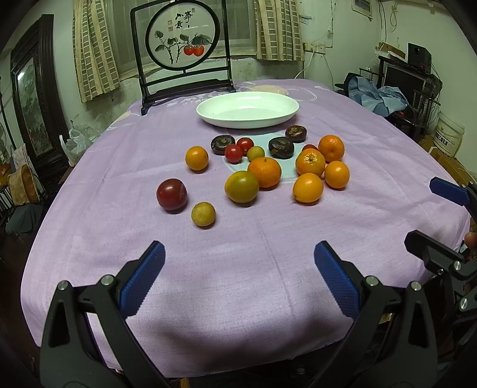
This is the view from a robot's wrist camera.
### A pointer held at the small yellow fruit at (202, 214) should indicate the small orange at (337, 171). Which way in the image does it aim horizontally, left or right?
right

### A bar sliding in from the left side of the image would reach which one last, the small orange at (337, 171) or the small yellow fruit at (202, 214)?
the small orange

